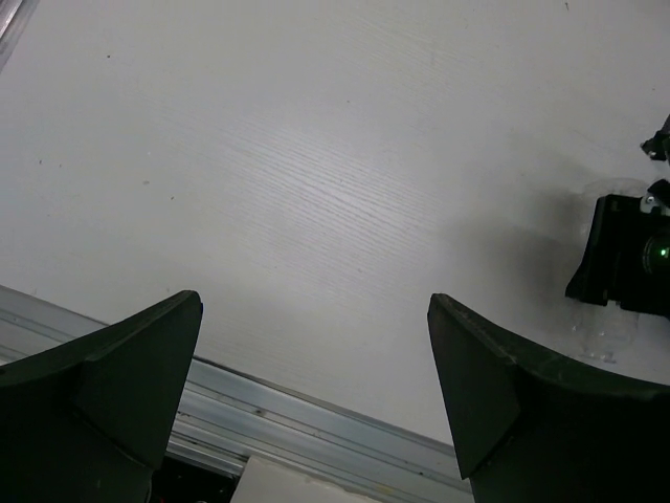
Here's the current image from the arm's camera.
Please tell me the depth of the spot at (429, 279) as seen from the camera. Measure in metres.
0.429 metres
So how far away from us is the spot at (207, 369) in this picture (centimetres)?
38.5 centimetres
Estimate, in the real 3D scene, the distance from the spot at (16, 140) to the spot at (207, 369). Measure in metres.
0.269 metres
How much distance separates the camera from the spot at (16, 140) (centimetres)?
36.6 centimetres
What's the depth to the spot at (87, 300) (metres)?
0.368 metres
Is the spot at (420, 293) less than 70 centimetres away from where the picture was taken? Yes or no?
yes
